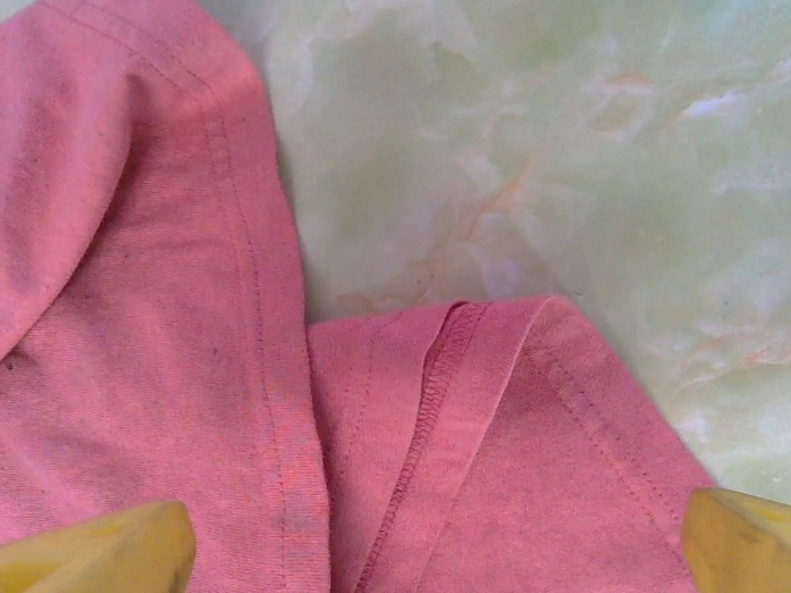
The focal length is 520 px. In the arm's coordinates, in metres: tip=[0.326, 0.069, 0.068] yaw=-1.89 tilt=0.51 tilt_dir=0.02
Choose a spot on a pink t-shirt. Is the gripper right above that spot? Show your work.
Pink t-shirt: pixel (447, 469)
Going straight down, the gripper lands at: (471, 453)
Gap right in the image ≈ -0.007 m
Gap up in the image ≈ -0.005 m
Image right, in the arm's axes = (cos(yaw), sin(yaw)) = (cos(-1.89), sin(-1.89)) = (-0.314, -0.949)
Image up, in the arm's axes = (-sin(yaw), cos(yaw)) = (0.949, -0.314)
Move = gap right · image right + gap up · image up = -0.007 · (-0.314, -0.949) + (-0.005) · (0.949, -0.314) = (-0.003, 0.008) m
New position = tip + move = (0.326, 0.069) + (-0.003, 0.008) = (0.323, 0.077) m
Distance to move = √((-0.003)² + 0.008²) = 0.009 m
Lined up (within 0.02 m)? 0.009 < 0.02, so yes
